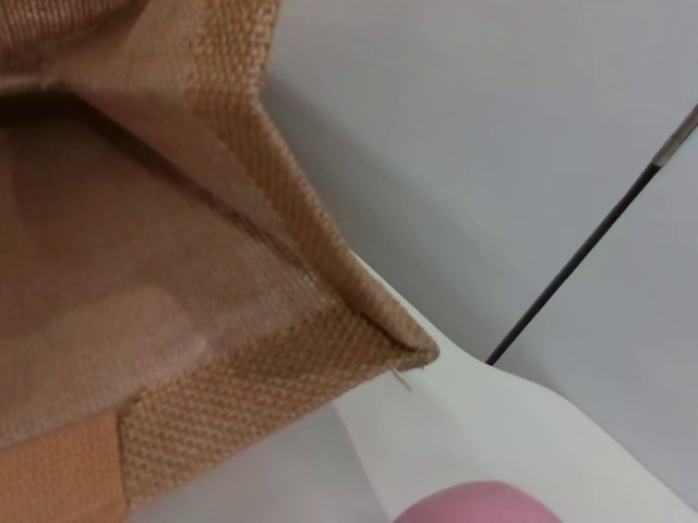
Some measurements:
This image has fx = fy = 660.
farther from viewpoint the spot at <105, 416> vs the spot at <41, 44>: spot at <41, 44>
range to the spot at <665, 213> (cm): 24.6
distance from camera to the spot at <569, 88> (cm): 25.3
